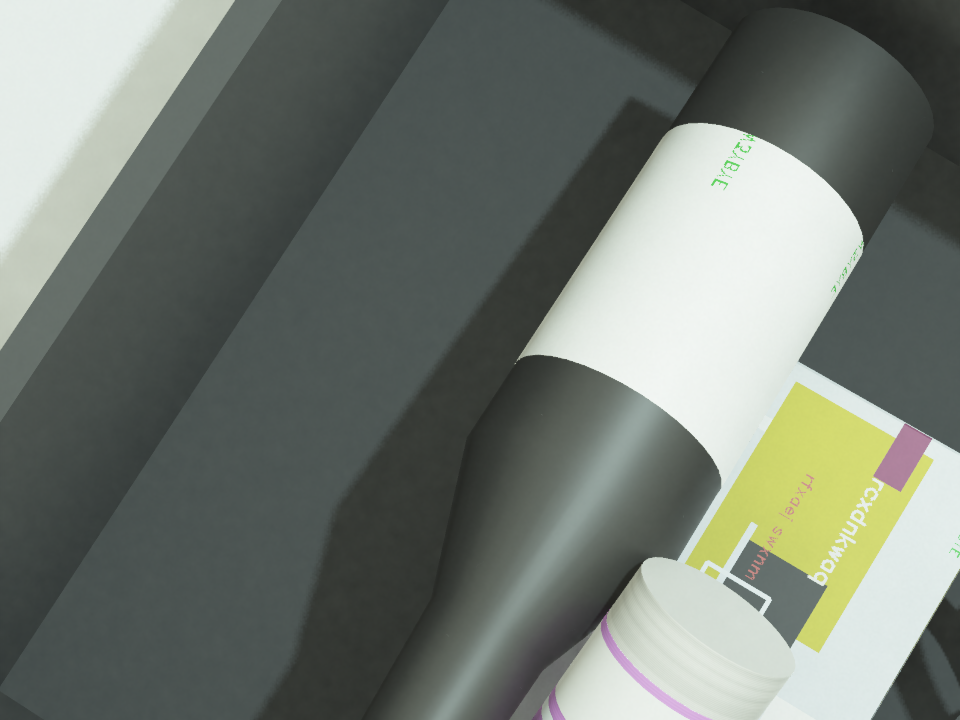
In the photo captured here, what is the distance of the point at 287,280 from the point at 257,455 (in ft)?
0.174

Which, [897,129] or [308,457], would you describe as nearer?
[897,129]

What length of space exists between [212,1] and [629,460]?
237 millimetres

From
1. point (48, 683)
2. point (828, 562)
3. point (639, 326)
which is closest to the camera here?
point (639, 326)

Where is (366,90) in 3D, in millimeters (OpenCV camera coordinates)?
(-33, -78, 646)

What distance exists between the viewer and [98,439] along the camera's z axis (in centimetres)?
58.6

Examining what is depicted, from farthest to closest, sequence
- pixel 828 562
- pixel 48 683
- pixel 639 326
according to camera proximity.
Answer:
pixel 48 683, pixel 828 562, pixel 639 326

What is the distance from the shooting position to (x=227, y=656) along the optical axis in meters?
0.649

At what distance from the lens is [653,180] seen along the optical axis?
56.5cm

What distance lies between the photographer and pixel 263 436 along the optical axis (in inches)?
25.98

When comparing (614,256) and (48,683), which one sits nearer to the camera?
(614,256)

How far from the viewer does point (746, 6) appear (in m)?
0.654

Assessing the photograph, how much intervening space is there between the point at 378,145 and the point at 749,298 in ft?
0.552

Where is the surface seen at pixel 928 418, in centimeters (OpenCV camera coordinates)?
(13.2, 1.7, 66.0)

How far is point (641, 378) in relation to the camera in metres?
0.533

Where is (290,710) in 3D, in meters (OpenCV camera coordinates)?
(-0.055, 0.101, 0.647)

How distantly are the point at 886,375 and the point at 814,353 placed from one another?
0.073 ft

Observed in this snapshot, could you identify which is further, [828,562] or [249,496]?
[249,496]

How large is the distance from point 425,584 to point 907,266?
17.2cm

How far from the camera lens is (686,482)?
53.6cm

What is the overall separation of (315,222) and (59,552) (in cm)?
12.6

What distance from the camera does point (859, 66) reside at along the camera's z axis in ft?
1.863

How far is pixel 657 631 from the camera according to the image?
51.0 centimetres
